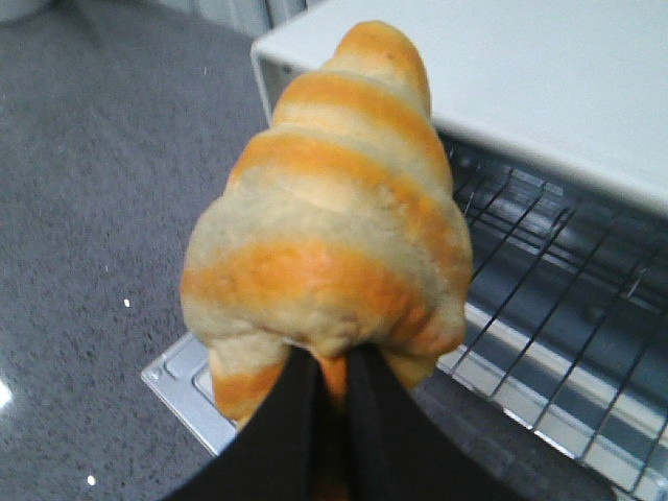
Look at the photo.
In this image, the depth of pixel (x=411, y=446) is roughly 72 mm.
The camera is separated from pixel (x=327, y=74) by 136 mm.
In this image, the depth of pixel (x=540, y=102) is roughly 231 mm.
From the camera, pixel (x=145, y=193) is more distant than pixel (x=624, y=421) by 219 mm.
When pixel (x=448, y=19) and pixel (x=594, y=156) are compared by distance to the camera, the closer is pixel (x=594, y=156).
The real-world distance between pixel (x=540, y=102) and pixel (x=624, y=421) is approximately 192 mm.
